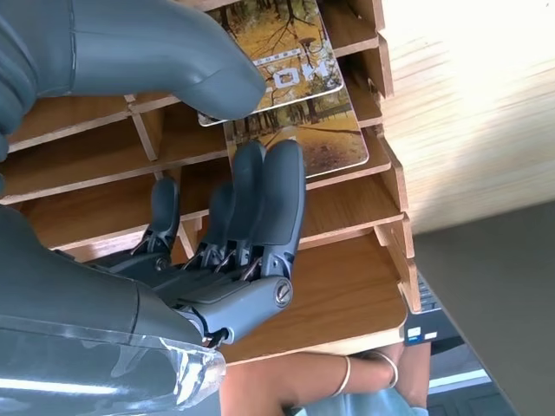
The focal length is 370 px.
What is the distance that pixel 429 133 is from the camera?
28.1 centimetres

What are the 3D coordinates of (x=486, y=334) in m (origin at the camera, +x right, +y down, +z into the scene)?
(0.128, 0.078, 0.234)

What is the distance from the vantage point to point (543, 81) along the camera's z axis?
0.263 meters

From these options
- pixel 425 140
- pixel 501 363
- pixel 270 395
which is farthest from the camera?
pixel 270 395

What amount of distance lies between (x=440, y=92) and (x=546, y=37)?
66 millimetres

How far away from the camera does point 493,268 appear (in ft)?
0.946

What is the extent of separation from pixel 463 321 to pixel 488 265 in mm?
67

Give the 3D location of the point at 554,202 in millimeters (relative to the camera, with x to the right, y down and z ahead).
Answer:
(245, -5, 344)

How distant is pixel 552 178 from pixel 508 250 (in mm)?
84

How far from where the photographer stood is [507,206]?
1.135ft

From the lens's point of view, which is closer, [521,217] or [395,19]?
[395,19]

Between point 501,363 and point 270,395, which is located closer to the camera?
point 501,363

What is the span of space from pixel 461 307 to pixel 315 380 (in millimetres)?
301

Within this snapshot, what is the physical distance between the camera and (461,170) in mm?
310

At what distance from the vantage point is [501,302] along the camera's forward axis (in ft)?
0.837

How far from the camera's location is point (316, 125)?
0.160 metres

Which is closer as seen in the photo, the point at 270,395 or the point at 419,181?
the point at 419,181

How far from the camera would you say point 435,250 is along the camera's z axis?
0.328 metres

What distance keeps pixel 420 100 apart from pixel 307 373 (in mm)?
382

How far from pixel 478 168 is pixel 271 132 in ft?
0.725

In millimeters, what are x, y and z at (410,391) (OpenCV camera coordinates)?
(240, 332, 682)

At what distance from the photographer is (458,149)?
0.965ft

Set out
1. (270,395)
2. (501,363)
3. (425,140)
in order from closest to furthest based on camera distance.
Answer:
1. (501,363)
2. (425,140)
3. (270,395)
